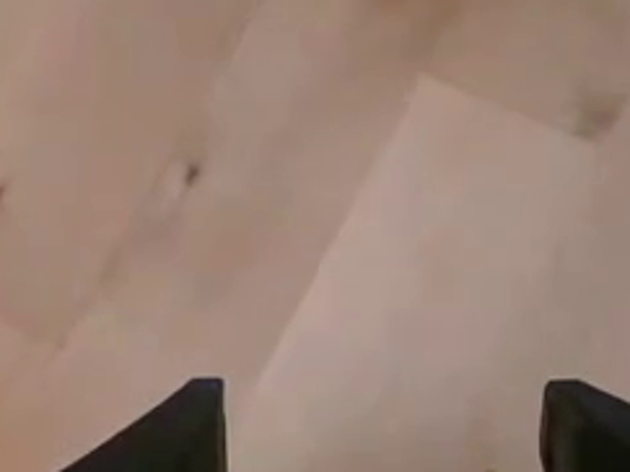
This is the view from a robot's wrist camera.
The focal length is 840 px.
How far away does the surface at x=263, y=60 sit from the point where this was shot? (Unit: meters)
0.219

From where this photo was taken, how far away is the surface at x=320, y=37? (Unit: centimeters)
21.9

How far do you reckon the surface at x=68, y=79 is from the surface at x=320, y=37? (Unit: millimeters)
67

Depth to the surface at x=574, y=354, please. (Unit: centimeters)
19.0

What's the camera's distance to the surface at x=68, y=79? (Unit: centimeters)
22.3

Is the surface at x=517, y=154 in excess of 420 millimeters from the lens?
No.

